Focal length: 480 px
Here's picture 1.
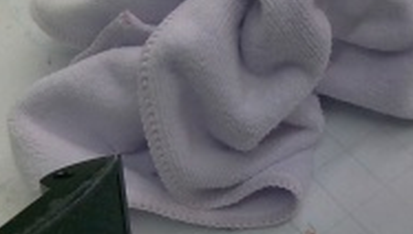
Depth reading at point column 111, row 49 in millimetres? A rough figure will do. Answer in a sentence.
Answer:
The camera sees point column 111, row 49 at a depth of 192 millimetres.
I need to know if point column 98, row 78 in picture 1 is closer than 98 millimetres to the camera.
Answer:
No
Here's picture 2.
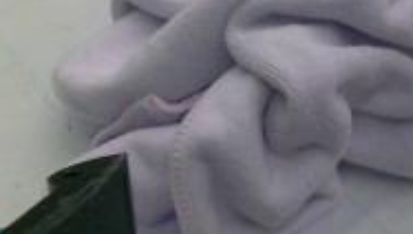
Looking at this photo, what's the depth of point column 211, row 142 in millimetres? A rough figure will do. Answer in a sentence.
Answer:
Judging by eye, point column 211, row 142 is 159 millimetres from the camera.
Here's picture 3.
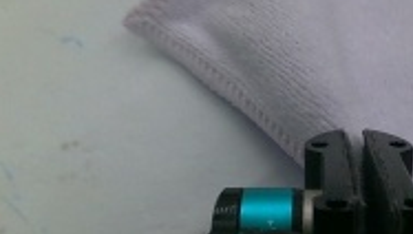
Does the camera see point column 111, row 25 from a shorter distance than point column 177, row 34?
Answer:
No
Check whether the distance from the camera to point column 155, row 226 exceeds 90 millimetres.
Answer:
Yes
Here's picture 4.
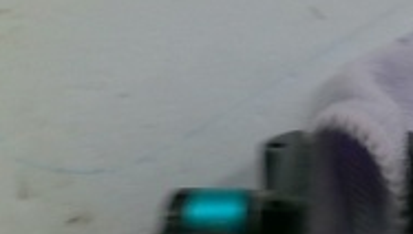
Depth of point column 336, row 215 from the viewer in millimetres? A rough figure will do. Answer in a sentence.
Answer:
The z-distance from the camera to point column 336, row 215 is 89 millimetres.
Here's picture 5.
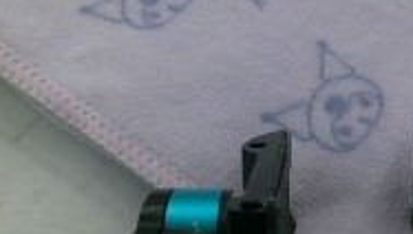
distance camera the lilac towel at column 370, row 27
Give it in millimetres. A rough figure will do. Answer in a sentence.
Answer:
The camera's distance to the lilac towel at column 370, row 27 comes out to 129 millimetres.
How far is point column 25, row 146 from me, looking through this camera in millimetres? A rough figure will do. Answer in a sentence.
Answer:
Point column 25, row 146 lies at roughly 136 millimetres from the camera.
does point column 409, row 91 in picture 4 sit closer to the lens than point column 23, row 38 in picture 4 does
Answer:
Yes
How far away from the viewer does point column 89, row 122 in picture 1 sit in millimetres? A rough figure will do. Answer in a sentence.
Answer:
Measured from the camera, point column 89, row 122 in picture 1 is 191 millimetres away.
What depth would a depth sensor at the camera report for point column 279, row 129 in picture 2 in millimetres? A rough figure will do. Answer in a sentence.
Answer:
The camera is separated from point column 279, row 129 in picture 2 by 163 millimetres.
